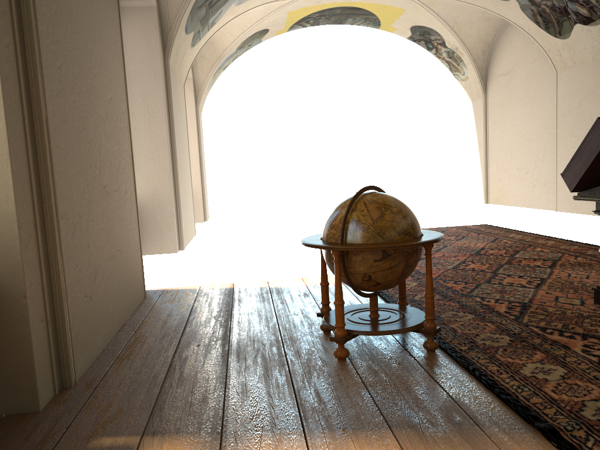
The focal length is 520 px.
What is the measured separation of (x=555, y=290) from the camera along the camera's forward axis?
6255mm

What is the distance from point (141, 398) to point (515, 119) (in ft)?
58.2

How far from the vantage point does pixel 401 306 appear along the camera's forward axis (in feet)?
16.7

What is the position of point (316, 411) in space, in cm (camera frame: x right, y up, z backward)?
(11, -118, -347)

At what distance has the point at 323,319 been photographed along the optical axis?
190 inches

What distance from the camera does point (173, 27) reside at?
1120 cm

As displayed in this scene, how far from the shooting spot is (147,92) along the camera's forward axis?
1105cm

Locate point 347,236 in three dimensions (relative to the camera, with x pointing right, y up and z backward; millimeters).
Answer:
(395, -9, -4353)

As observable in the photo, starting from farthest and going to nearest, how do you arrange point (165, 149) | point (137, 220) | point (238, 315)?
point (165, 149)
point (137, 220)
point (238, 315)

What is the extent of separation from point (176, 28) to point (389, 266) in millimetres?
9015

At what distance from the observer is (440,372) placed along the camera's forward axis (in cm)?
400

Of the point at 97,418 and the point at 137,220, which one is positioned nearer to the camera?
the point at 97,418

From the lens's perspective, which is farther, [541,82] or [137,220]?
[541,82]

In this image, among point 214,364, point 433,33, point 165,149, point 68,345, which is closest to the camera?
point 68,345

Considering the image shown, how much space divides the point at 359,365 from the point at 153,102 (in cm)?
866

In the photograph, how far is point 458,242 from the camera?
10.5 m

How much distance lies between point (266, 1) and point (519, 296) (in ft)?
42.8

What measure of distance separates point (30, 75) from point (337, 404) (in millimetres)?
3252

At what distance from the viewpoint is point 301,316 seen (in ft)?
19.1

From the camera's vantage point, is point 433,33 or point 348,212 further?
point 433,33

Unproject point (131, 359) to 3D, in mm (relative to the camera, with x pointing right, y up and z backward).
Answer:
(-1522, -1121, -4693)

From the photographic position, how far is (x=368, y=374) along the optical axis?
4054 mm

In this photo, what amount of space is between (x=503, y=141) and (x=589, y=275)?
13464 millimetres
